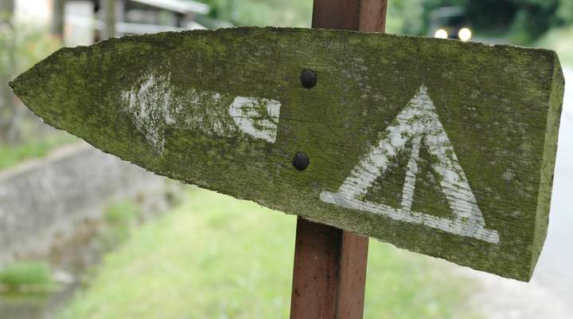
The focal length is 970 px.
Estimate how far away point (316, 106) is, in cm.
78.3
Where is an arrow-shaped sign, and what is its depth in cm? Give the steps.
Location: (337, 127)
Endpoints: (15, 80), (552, 167)
Apparent size = sqrt((552 - 15)^2 + (167 - 80)^2) = 544 px
True size: about 43.0 cm
Depth = focal length * true size / apparent size = 970 * 43.0 / 544 = 76.7 cm
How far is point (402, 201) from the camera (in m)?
0.74
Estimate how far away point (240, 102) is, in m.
0.82
